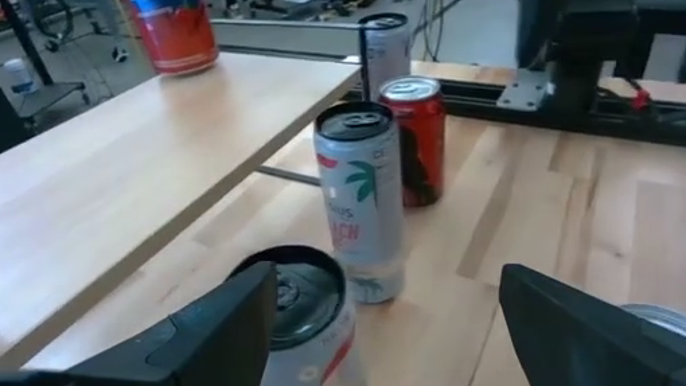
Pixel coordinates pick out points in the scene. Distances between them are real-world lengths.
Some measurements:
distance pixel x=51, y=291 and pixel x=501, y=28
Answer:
approx. 3524 millimeters
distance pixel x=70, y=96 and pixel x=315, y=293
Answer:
approx. 3581 millimeters
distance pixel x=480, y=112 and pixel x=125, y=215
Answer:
approx. 469 millimeters
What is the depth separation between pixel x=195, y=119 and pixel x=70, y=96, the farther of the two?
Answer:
approx. 2767 millimeters
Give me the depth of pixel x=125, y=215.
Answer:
approx. 249 millimeters
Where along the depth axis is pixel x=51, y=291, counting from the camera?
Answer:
approx. 206 millimeters
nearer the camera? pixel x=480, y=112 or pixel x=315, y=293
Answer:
pixel x=315, y=293
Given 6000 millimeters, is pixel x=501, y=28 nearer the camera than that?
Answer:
yes
